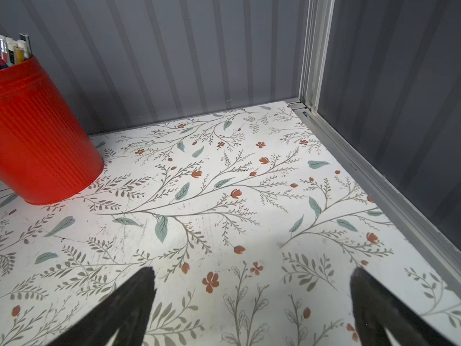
**Fingertips: closer than 10 centimeters to the red pencil cup?**
Nope.

